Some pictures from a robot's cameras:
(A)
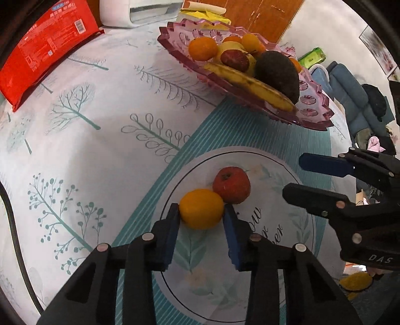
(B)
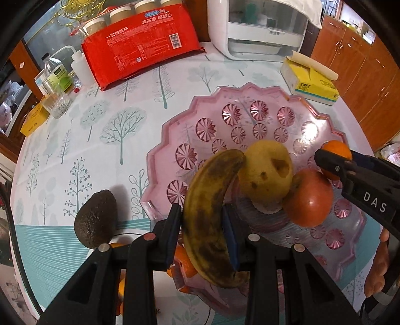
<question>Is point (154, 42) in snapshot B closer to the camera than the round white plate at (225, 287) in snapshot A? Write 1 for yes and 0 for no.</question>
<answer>0</answer>
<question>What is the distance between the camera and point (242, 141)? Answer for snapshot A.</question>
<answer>173 millimeters</answer>
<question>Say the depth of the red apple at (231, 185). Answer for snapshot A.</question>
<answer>118 millimeters</answer>
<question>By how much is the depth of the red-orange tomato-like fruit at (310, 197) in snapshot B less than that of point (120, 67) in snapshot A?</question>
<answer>53 millimeters</answer>
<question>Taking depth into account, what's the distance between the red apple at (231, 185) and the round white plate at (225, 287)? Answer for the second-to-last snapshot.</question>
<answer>97 millimeters</answer>
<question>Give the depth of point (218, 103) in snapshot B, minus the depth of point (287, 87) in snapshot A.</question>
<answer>41 millimeters</answer>
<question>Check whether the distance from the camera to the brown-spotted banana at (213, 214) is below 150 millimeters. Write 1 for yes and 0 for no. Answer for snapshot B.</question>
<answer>1</answer>
